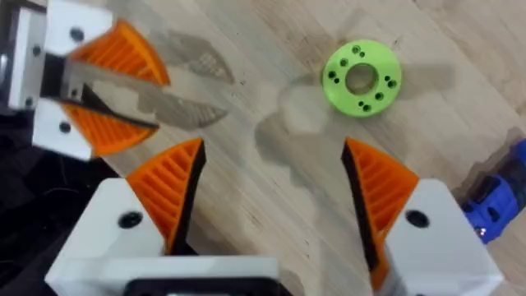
- the lime-green disc seen at (361, 78) est. width: 8.9 cm
